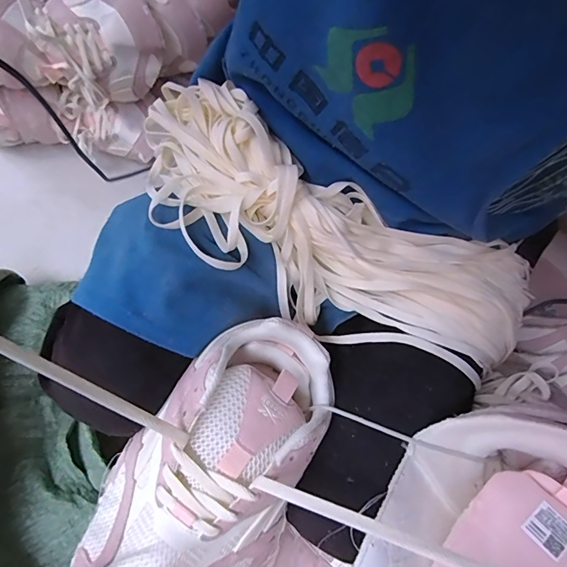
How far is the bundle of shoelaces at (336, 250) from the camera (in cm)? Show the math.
Edges: (145, 130), (514, 344)
Real span ≈ 36.3 cm
Span in pixels = √((514 - 145)² + (344 - 130)²) = 427 px
Focal length ≈ 410 px
Depth = focal length × real span / span in pixels = 410 × 36.3 / 427 = 34.9 cm
